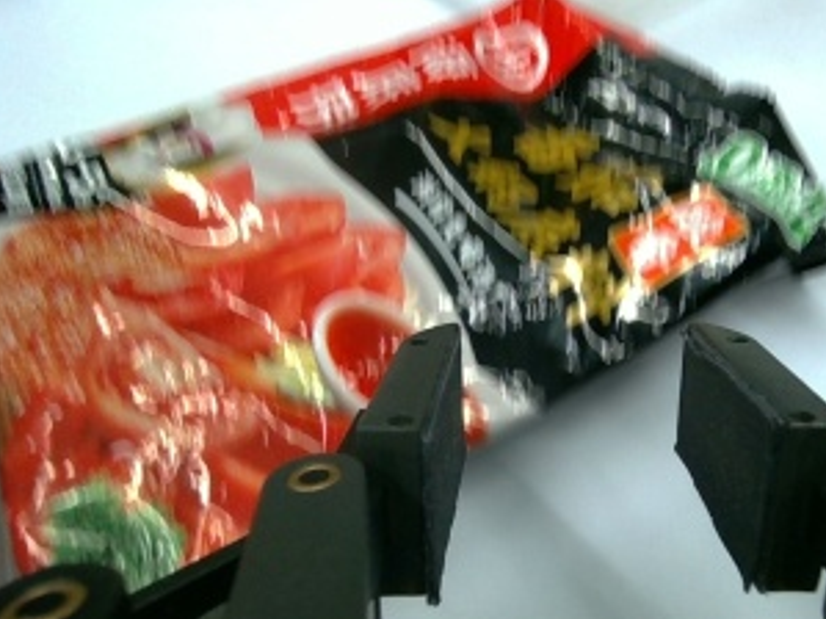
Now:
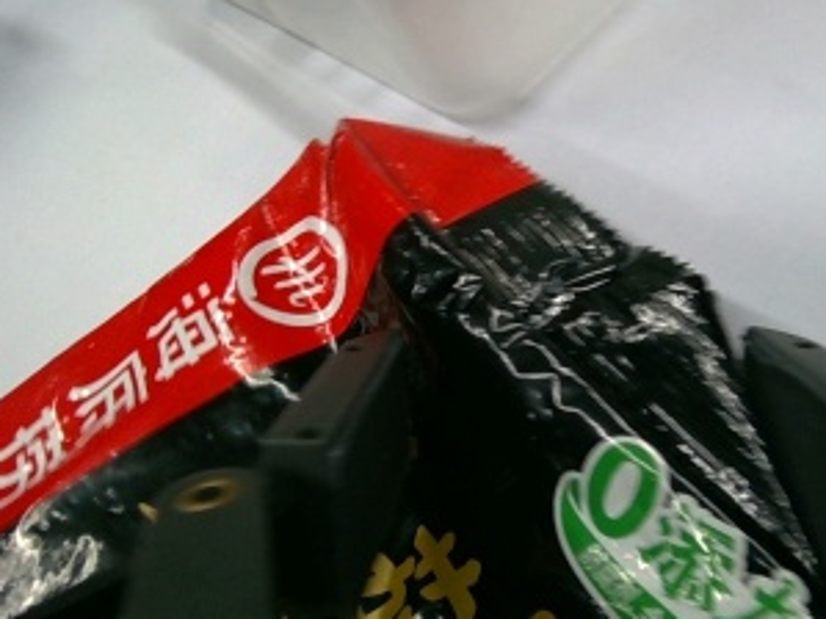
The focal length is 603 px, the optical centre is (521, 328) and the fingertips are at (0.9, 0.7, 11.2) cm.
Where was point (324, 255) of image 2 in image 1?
[532, 54]
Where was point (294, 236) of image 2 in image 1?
[513, 39]
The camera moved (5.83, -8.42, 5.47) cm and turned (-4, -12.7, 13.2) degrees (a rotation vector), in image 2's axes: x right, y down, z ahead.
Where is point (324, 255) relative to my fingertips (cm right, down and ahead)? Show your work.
In image 1: (532, 54)
Lens distortion: small
Corrected for the turn = (532, 54) rotated by (4, 12.7, -13.2) degrees = (598, -14)
Shift in x = 598 − 324 = 274 px
Pixels from centre = 598 − 521 = 77 px
Depth = (focal length × move right − pixels from centre × move ahead) ÷ shift = (603 × 5.83 − 77 × 5.47) ÷ 274 = (3515.49 − 421.19) ÷ 274 = 3094.3 ÷ 274 = 11.3 cm
Right of the camera = (x − centre x) × depth ÷ focal length = (324 − 521) × 11.3 ÷ 603 = -3.7 cm
Down from the camera = (y − centre y) × depth ÷ focal length = (255 − 328) × 11.3 ÷ 603 = -1.4 cm
Offset = (right, down, depth) − fingertips = (-3.7, -1.4, 11.3) − (0.9, 0.7, 11.2) = (-4.6, -2.1, 0.1) cm
Would closing now pinch that exact spot? no
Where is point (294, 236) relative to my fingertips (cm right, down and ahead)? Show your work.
In image 1: (513, 39)
Lens distortion: small
Corrected for the turn = (513, 39) rotated by (4, 12.7, -13.2) degrees = (575, -23)
Shift in x = 575 − 294 = 281 px
Pixels from centre = 575 − 521 = 54 px
Depth = (focal length × move right − pixels from centre × move ahead) ÷ shift = (603 × 5.83 − 54 × 5.47) ÷ 281 = (3515.49 − 295.38) ÷ 281 = 3220.11 ÷ 281 = 11.5 cm
Right of the camera = (x − centre x) × depth ÷ focal length = (294 − 521) × 11.5 ÷ 603 = -4.3 cm
Down from the camera = (y − centre y) × depth ÷ focal length = (236 − 328) × 11.5 ÷ 603 = -1.8 cm
Offset = (right, down, depth) − fingertips = (-4.3, -1.8, 11.5) − (0.9, 0.7, 11.2) = (-5.2, -2.5, 0.3) cm
Would closing now pinch that exact spot? no
